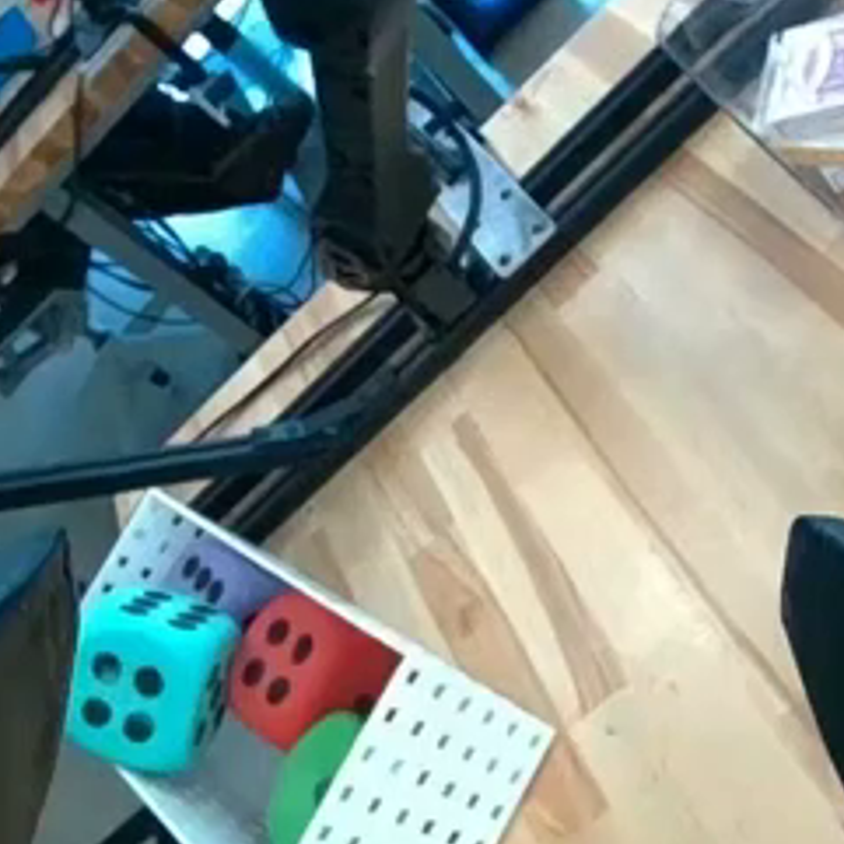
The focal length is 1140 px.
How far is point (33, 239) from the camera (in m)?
1.895
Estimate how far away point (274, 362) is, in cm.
94.2
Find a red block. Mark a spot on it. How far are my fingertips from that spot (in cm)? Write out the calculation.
Where the fingertips would meet: pixel (454, 591), depth ≈ 10.9 cm
Red block: pixel (309, 667), depth ≈ 60.3 cm
Forward = object depth - fingertip depth = 60.3 - 10.9 = 49.4 cm
Right of the fingertips ≈ -2.9 cm
Down from the fingertips ≈ 12.4 cm
Distance = sqrt(forward^2 + right^2 + down^2) = sqrt(49.4^2 + (-2.9)^2 + 12.4^2) = 51.0 cm
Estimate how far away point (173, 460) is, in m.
0.773
